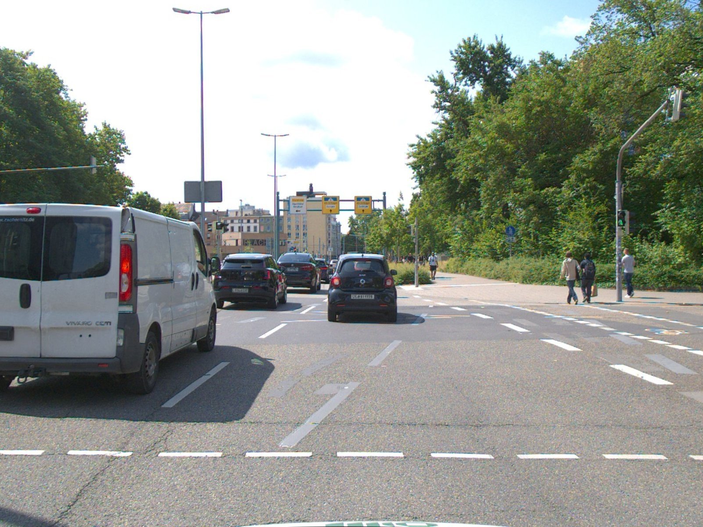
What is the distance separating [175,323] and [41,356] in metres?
2.21

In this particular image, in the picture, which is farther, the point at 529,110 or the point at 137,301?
the point at 529,110

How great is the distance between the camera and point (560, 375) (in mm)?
9283

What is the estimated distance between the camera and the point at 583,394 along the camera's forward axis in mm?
8155

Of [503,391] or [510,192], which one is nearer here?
[503,391]

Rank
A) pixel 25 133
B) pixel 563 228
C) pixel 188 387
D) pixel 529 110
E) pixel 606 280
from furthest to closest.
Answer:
pixel 25 133 > pixel 529 110 > pixel 563 228 > pixel 606 280 > pixel 188 387

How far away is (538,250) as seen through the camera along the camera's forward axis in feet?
123

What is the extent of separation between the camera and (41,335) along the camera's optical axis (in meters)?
6.58

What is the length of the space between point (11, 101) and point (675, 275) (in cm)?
4771

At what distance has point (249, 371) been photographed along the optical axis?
928 cm

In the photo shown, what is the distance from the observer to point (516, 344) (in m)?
12.3

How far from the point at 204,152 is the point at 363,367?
980 inches

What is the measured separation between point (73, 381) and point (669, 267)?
2846 centimetres

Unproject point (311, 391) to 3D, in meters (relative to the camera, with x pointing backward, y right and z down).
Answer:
(-7.99, -0.45, 1.37)

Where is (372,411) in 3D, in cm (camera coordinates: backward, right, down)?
(-702, 21, 139)

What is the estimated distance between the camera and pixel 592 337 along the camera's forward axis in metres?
13.4

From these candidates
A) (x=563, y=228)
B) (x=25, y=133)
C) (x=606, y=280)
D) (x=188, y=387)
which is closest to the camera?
(x=188, y=387)

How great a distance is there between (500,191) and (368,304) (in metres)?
29.9

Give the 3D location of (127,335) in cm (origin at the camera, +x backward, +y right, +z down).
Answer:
(-666, -211, 65)

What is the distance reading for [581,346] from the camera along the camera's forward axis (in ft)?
40.0

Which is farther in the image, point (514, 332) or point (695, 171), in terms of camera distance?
point (695, 171)

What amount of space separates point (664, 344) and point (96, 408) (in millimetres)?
9756

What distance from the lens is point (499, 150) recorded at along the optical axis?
43.7 metres
